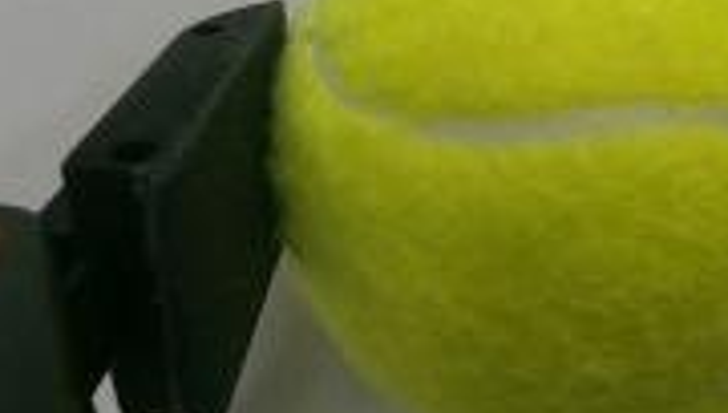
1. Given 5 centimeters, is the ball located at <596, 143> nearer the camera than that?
No.
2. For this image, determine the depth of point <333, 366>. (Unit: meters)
0.119
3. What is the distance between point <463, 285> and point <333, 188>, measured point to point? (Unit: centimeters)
1.7
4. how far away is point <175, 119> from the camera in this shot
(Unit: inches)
3.3
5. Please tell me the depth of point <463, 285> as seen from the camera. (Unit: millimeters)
79
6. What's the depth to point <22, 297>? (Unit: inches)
2.8
